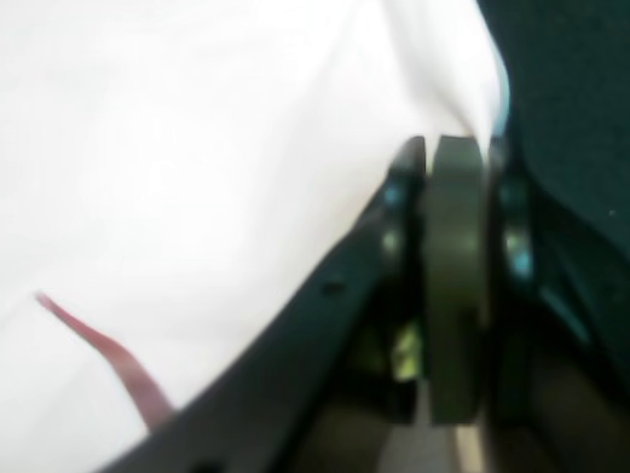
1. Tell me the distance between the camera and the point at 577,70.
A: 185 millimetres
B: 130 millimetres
B
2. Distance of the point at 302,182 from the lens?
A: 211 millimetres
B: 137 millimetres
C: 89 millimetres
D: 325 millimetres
B
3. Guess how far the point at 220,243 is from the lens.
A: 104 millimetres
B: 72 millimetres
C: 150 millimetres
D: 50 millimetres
C
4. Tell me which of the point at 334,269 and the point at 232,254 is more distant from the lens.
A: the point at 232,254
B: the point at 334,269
A
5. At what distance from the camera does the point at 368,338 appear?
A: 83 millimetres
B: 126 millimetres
A
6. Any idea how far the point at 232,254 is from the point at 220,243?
4 millimetres
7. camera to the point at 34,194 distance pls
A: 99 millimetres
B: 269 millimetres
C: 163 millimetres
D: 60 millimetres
C
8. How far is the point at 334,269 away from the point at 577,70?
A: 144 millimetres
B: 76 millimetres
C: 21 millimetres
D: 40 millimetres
B
